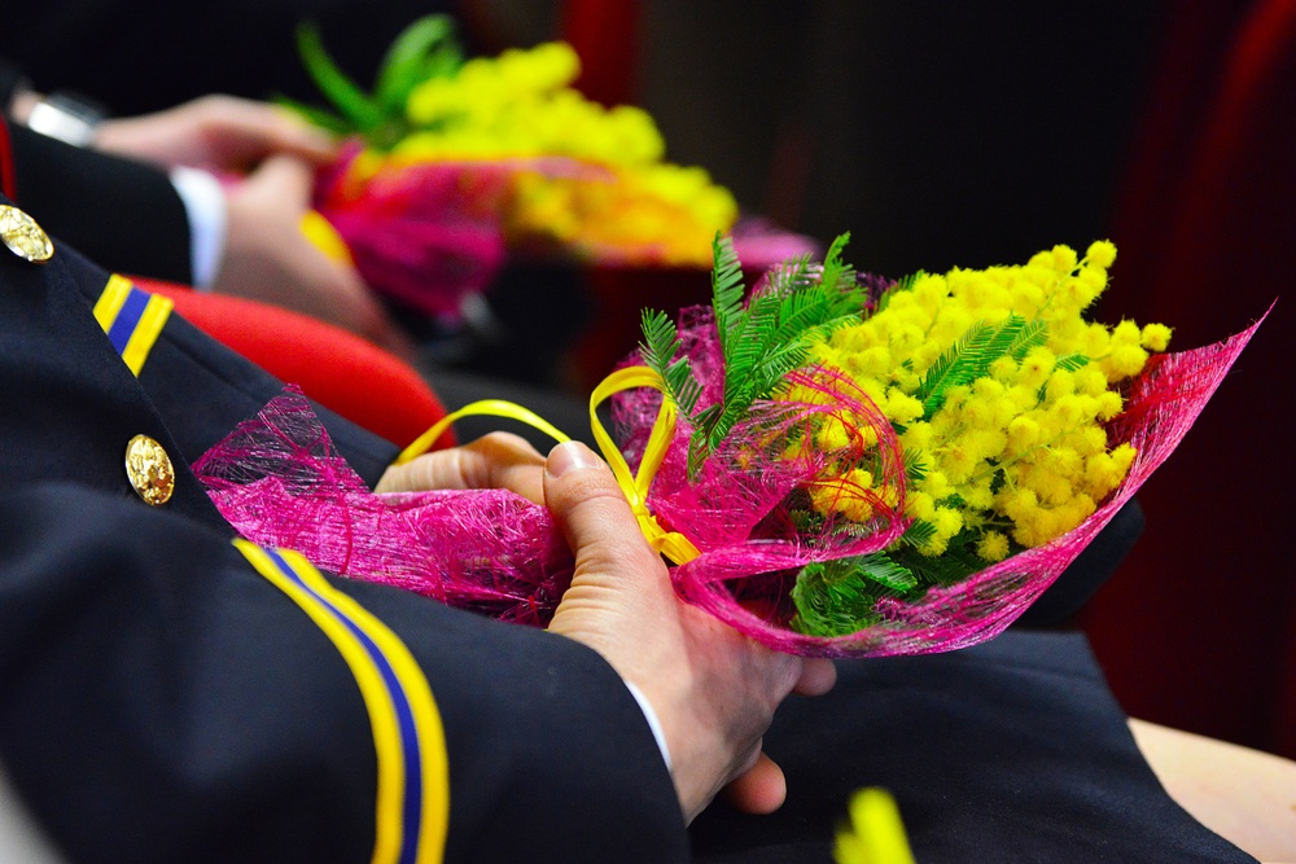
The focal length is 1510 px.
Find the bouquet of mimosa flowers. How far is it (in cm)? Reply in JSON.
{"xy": [804, 455], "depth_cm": 42.8}
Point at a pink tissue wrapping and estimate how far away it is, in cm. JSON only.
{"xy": [708, 509], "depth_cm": 44.0}
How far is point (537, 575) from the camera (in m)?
0.454
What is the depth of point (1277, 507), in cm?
72.8
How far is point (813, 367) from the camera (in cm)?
43.1
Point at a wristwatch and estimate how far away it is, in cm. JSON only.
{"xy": [66, 118], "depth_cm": 83.4}
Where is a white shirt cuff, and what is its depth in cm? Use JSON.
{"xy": [202, 222], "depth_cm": 73.7}
